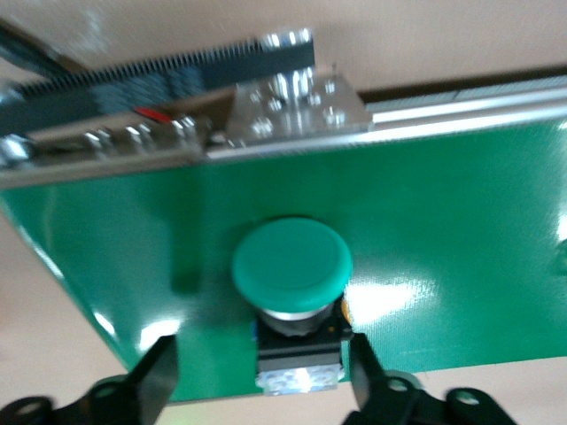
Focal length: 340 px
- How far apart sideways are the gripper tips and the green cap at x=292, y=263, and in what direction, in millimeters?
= right: 13
